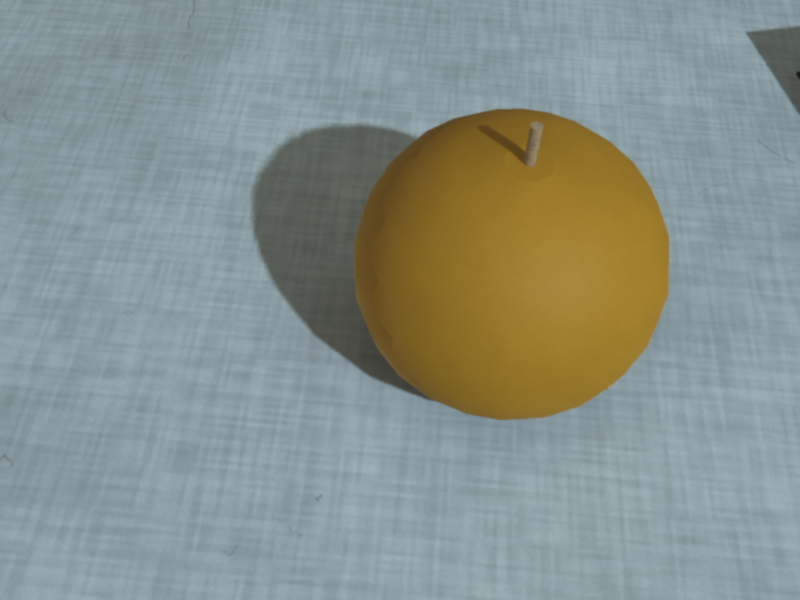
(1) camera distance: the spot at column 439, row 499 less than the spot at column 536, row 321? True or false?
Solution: false
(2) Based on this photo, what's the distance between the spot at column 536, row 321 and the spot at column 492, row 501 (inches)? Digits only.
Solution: 2.2
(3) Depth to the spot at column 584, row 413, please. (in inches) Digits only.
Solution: 9.3
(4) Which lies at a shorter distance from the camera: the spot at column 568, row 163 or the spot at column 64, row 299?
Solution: spot at column 568, row 163
